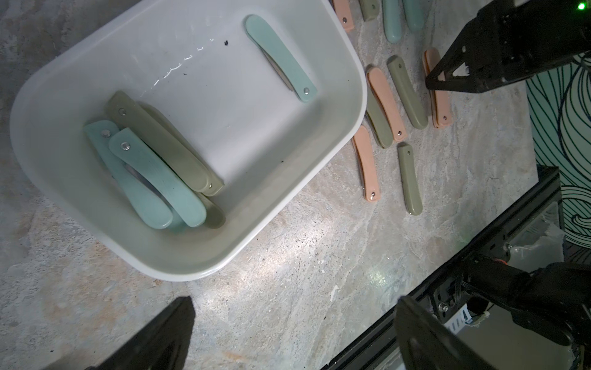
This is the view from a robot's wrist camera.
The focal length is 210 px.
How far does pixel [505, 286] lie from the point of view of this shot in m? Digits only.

0.31

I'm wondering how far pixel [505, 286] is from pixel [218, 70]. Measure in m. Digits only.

0.47

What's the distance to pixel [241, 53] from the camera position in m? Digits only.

0.21

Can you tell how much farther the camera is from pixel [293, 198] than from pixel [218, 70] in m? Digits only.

0.04

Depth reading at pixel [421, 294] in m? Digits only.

0.34

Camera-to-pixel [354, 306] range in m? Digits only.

0.30

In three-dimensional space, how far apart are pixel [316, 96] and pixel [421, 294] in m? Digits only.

0.33

